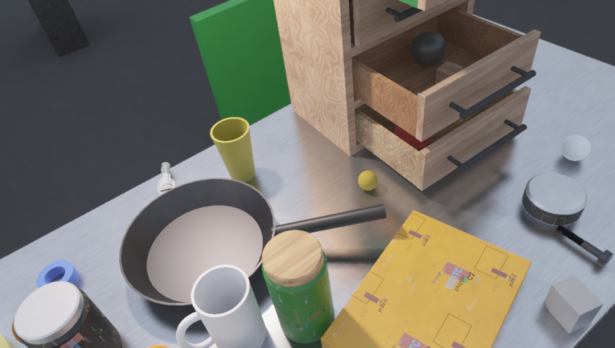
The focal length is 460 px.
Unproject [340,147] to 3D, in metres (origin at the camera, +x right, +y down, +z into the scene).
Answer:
(0.062, -0.050, 0.865)

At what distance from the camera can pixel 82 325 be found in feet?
1.79

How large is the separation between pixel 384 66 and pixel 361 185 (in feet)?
0.76

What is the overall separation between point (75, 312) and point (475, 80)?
2.019ft

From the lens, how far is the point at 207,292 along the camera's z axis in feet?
1.91

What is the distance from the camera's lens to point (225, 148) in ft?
2.51

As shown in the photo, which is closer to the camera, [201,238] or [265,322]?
[265,322]

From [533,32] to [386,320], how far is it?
493 millimetres

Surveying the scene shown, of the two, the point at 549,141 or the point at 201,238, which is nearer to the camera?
the point at 201,238

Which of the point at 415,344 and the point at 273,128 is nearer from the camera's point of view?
the point at 415,344

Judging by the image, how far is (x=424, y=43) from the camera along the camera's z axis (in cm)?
77.1

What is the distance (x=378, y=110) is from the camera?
0.74 m

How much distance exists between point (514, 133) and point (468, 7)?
0.796ft

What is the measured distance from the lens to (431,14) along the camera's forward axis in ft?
2.52

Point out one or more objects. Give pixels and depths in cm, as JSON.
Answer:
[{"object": "jar", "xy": [64, 320], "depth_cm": 52.8}, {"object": "ball", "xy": [428, 48], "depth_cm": 77.0}, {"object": "pan", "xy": [208, 235], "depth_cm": 74.8}, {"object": "bolt", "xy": [165, 180], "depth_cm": 81.7}]

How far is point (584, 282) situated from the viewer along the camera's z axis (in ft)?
2.03

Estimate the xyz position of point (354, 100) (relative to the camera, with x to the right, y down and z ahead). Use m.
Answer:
(0.079, -0.125, 0.776)

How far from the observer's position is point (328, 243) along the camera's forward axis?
2.346ft
